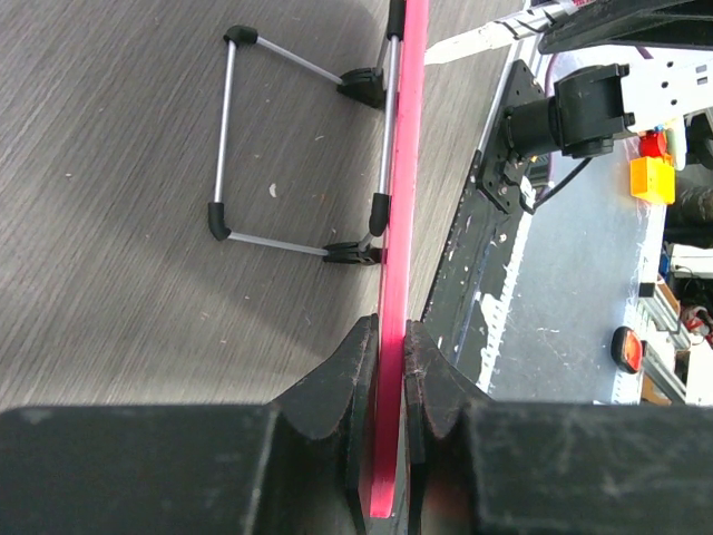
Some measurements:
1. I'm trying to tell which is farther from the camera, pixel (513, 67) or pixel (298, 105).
pixel (513, 67)
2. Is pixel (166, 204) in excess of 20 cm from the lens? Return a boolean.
true
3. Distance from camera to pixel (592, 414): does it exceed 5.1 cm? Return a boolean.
false
